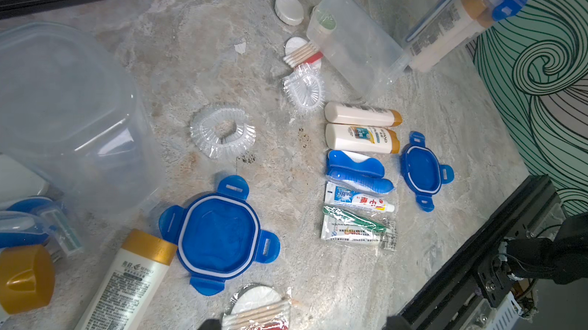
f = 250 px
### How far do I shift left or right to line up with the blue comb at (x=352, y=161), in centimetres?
7.3 centimeters right.

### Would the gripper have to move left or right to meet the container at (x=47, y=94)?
Left.

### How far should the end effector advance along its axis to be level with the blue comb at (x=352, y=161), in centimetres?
26.9 centimeters.

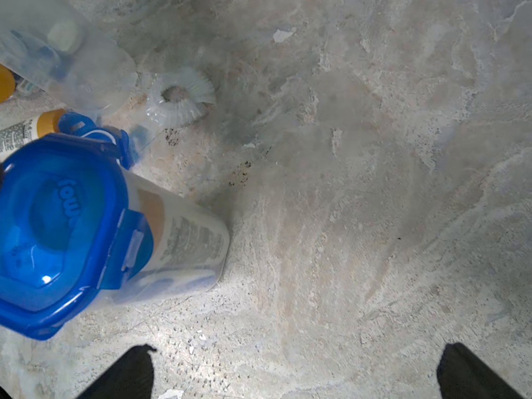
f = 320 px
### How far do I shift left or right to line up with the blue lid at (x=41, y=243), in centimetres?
11.2 centimeters left.

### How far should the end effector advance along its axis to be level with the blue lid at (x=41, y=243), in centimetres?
5.2 centimeters.

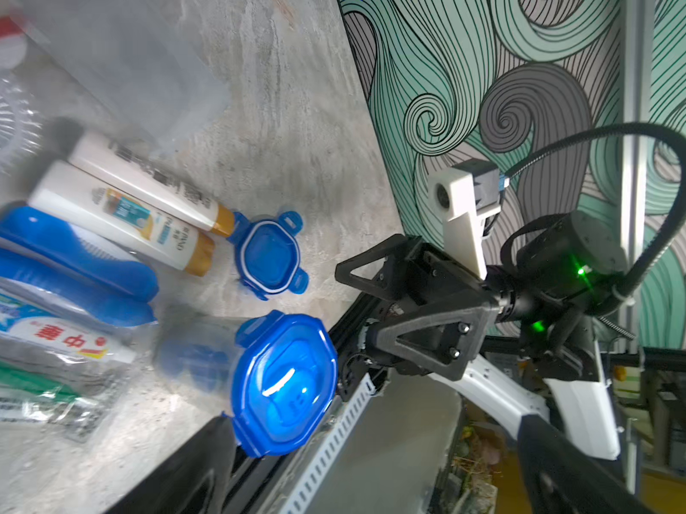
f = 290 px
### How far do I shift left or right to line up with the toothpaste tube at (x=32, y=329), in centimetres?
23.3 centimeters left.

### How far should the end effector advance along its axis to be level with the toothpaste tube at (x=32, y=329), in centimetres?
9.4 centimeters.

